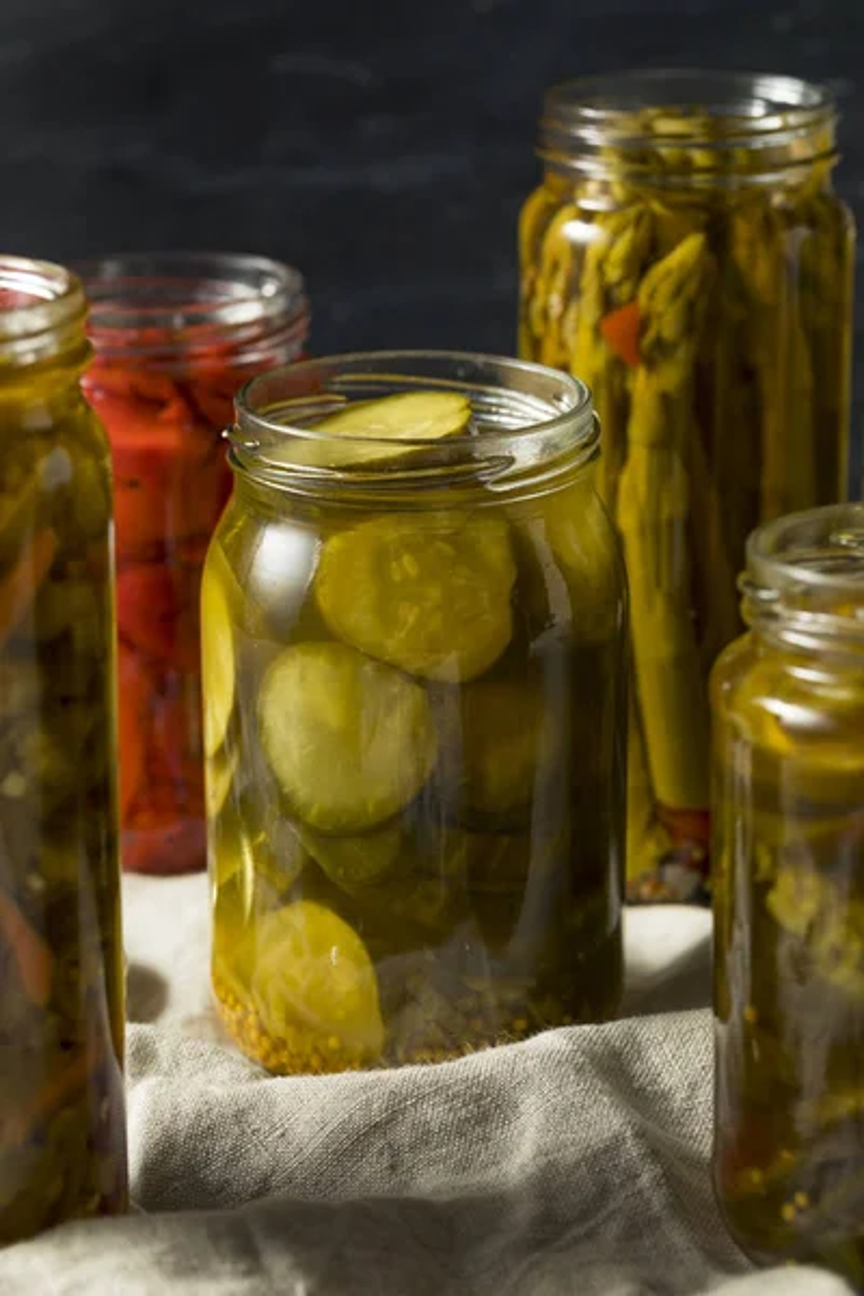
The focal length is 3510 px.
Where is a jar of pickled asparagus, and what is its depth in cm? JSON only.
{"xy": [694, 376], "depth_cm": 73.8}
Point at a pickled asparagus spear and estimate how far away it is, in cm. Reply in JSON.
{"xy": [666, 528], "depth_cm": 75.0}
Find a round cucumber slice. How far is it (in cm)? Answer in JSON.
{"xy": [217, 655], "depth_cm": 68.9}
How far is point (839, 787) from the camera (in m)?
0.593
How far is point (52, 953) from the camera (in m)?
0.610
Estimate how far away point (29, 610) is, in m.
0.595
